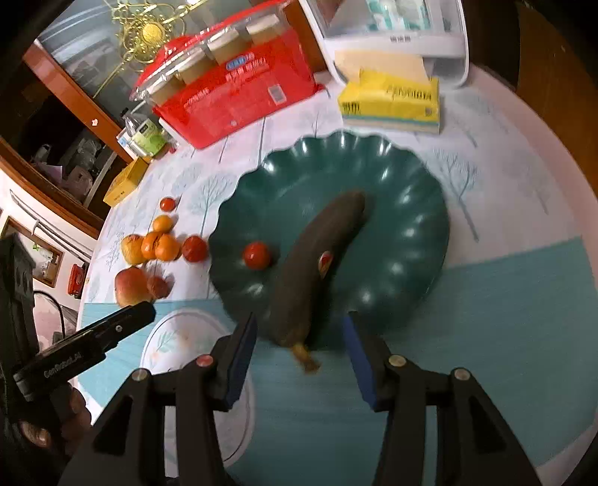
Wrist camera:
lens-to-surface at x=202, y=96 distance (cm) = 29.7
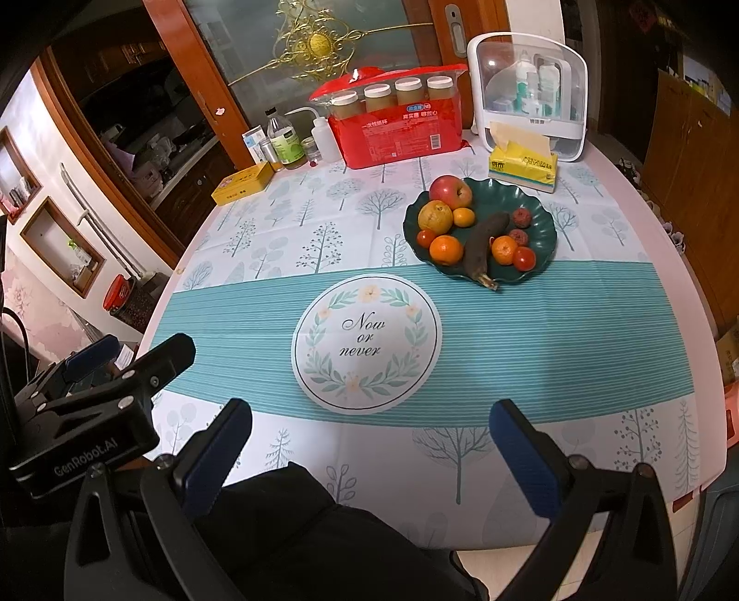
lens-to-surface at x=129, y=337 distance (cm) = 111.2
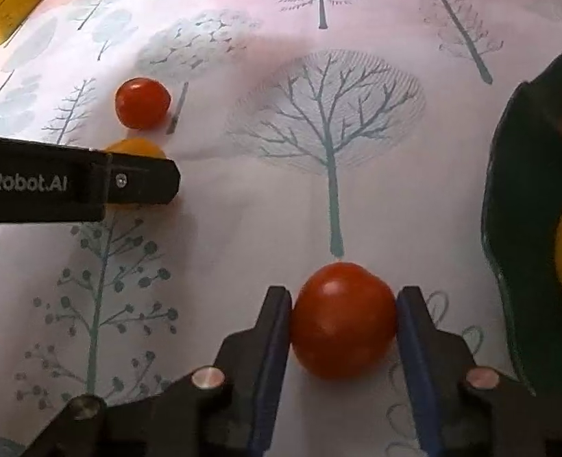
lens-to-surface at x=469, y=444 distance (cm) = 6.4
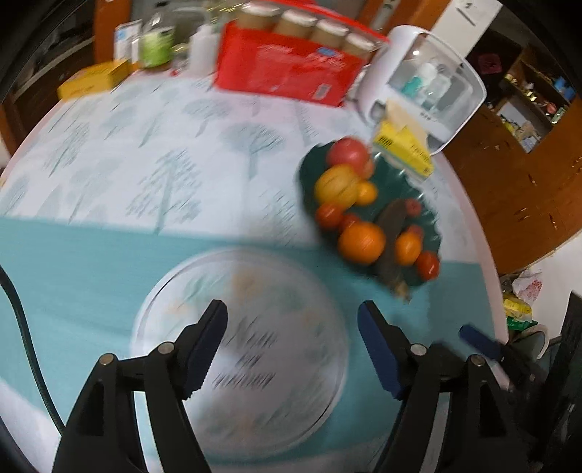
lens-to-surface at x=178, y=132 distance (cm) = 26.8
